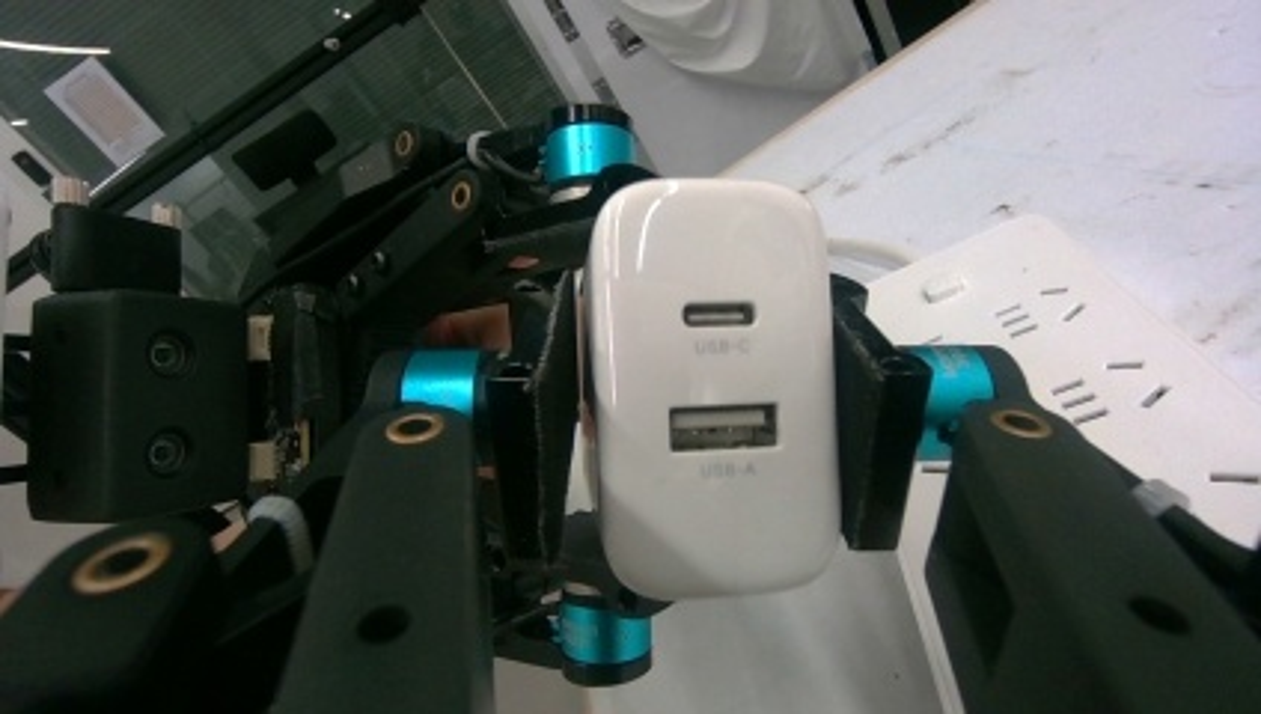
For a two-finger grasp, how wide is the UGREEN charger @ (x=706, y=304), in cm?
about 3.5 centimeters

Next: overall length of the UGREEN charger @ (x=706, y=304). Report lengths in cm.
about 5.8 centimeters

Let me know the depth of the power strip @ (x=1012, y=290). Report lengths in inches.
about 8.5 inches

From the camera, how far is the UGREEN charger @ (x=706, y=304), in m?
about 0.092 meters

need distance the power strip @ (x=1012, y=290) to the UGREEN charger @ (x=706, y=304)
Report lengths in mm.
about 171 millimeters

